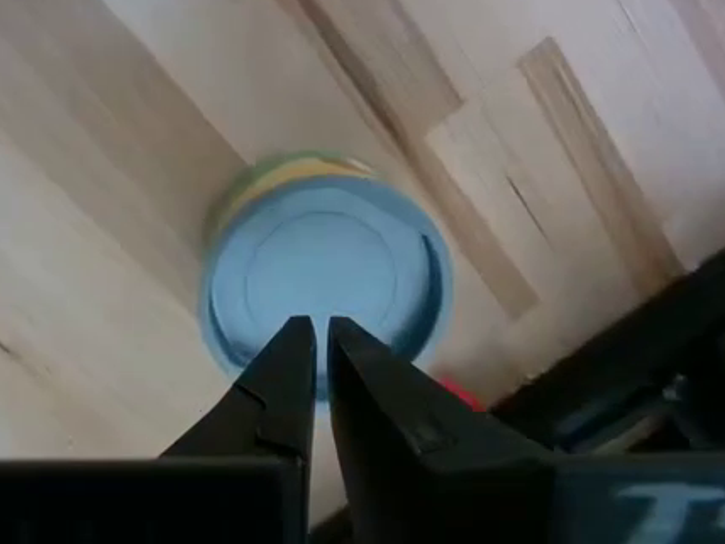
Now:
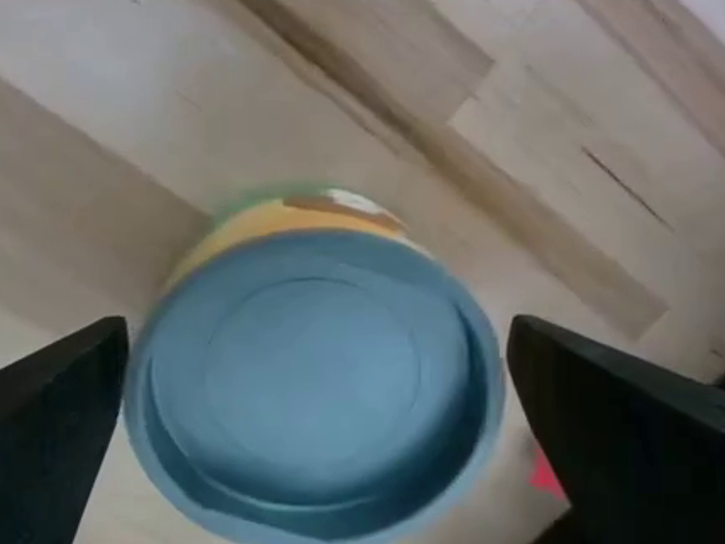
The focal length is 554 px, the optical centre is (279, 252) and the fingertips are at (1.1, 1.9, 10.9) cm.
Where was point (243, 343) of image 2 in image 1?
[274, 252]
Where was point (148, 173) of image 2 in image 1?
[217, 126]
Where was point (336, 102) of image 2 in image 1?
[353, 102]
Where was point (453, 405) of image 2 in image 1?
[415, 314]
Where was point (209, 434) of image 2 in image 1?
[245, 324]
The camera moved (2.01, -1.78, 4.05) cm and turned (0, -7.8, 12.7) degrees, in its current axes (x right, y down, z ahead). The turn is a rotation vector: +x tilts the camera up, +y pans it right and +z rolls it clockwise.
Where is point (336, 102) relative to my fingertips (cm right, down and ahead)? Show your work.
In image 1: (353, 102)
Lens distortion: small
Without the rotation = (353, 102) rotated by (0, 7.8, -12.7) degrees = (395, 77)
Disparity in x = 395 - 336 = 59 px
Pixels from centre = 395 - 279 = 116 px
Depth = (focal length · move right - pixels from centre · move ahead) / disparity = (554 · 2.01 - 116 · 4.05) / 59 = (1113.54 - 469.8) / 59 = 643.74 / 59 = 10.9 cm
Right of the camera = (x - centre x) · depth / focal length = (336 - 279) · 10.9 / 554 = 1.1 cm
Down from the camera = (y - centre y) · depth / focal length = (102 - 252) · 10.9 / 554 = -3.0 cm
From the fingertips = (right, down, depth) - fingertips = (1.1, -3.0, 10.9) - (1.1, 1.9, 10.9) = (0.0, -4.9, 0.0) cm
Between the fingers? no
